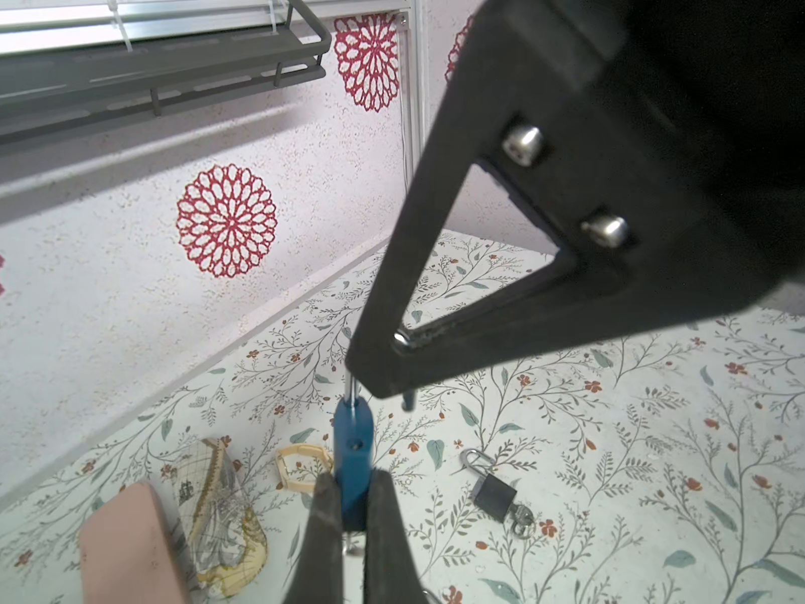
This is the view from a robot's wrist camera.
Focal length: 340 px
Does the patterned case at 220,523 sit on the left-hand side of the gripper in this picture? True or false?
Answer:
True
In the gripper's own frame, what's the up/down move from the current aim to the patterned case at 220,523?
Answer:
23cm down
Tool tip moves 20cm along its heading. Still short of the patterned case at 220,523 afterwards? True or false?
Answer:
False
